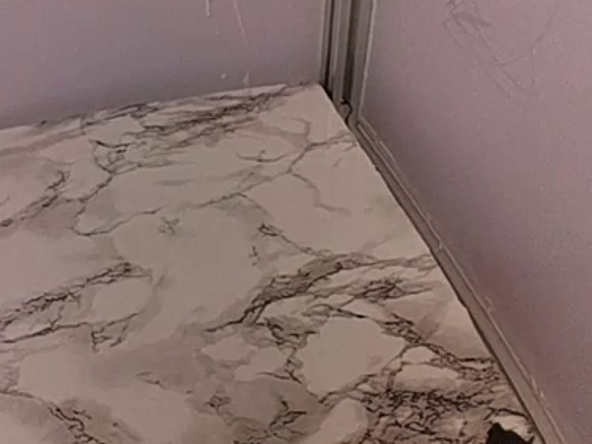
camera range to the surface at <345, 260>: 0.318 meters
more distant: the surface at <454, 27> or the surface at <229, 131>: The surface at <229, 131>
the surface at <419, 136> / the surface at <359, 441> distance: 0.236 meters
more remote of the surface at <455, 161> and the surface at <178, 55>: The surface at <178, 55>
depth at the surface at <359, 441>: 0.236 meters
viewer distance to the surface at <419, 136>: 0.395 meters
